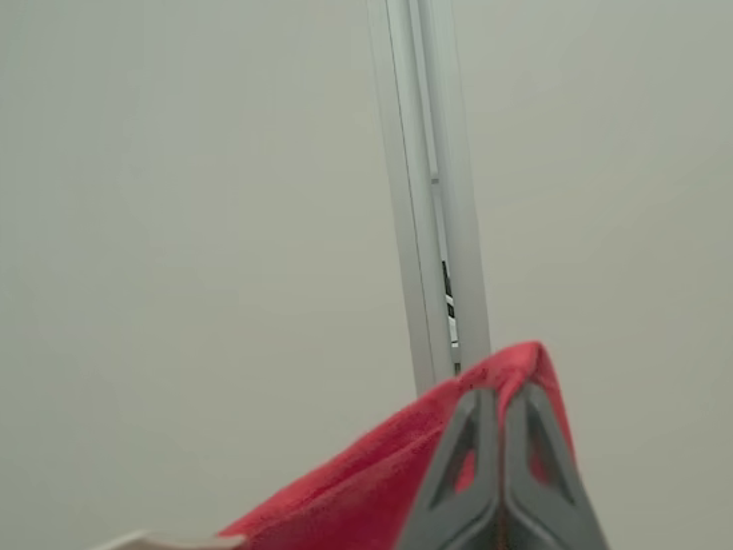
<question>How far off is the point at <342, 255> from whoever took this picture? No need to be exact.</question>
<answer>Approx. 63 cm.</answer>
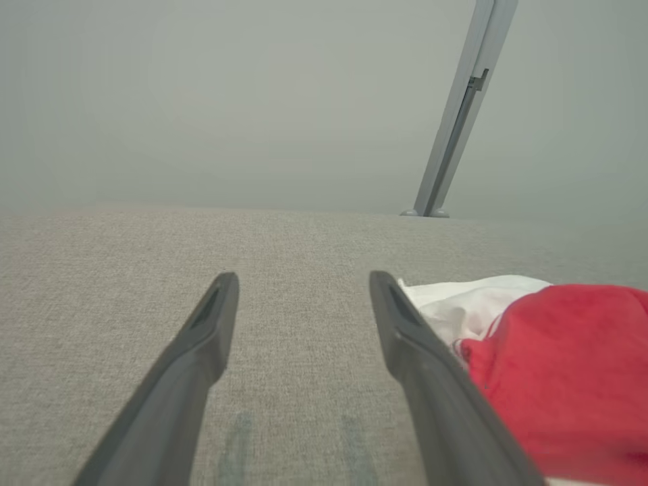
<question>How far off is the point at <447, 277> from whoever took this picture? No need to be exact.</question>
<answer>Approx. 26 cm.</answer>
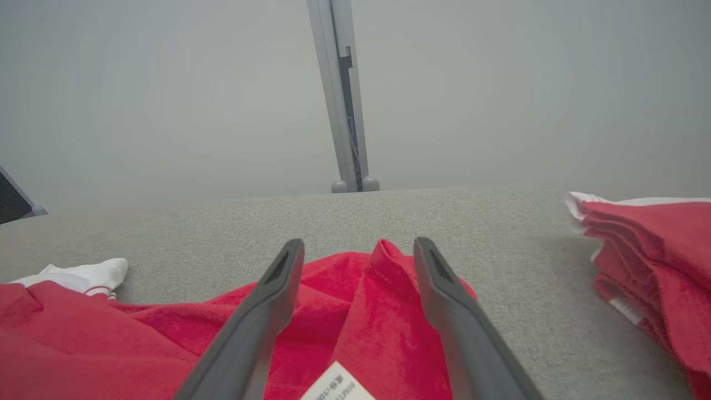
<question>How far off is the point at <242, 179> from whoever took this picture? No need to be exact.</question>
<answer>Approx. 68 cm.</answer>
